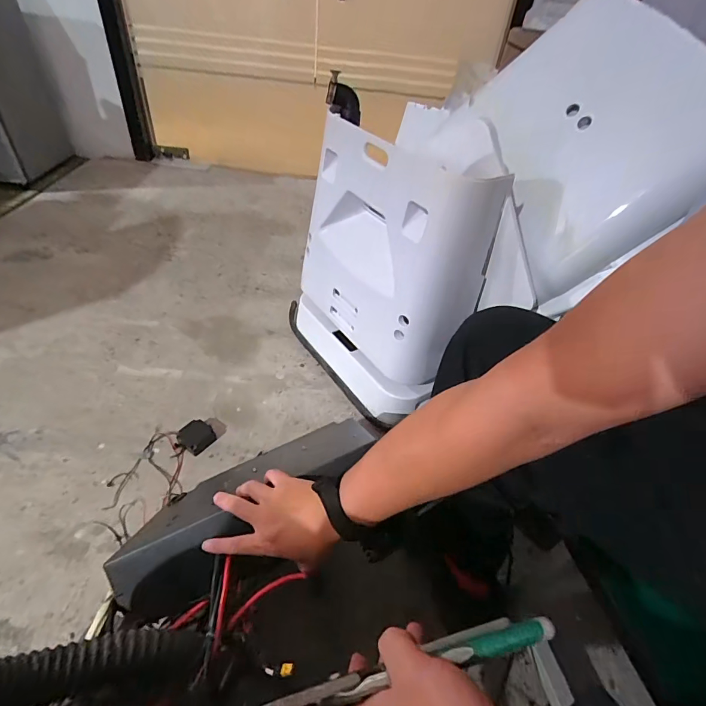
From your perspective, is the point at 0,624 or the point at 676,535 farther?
the point at 0,624

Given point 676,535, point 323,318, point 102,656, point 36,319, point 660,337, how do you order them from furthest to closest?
point 36,319 > point 323,318 > point 676,535 > point 102,656 > point 660,337

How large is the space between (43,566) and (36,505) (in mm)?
124

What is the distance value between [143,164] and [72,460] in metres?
1.835

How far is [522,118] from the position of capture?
73.5cm

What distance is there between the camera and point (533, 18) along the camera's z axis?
138.0 centimetres

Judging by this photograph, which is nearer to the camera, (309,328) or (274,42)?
(309,328)

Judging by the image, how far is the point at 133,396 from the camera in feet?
3.194

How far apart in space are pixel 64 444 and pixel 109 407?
11.6cm

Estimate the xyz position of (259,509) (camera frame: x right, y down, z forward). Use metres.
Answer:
(-0.103, 0.172, 0.454)

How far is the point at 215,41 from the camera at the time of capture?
6.362ft

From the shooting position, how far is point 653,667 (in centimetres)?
41.8

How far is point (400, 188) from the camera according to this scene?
70.6cm

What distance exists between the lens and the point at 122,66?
6.245 feet

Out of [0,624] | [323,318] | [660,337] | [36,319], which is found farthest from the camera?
[36,319]

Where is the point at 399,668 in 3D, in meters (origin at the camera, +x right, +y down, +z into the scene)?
(0.028, 0.186, 0.244)

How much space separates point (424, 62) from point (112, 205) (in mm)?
1484

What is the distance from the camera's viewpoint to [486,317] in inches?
19.86

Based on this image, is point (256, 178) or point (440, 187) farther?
point (256, 178)

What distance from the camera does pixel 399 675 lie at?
242 millimetres

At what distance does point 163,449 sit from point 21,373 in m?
0.442

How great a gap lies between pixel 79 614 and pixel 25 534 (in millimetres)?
187

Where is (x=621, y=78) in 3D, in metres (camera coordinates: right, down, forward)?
(0.437, -0.446, 0.672)
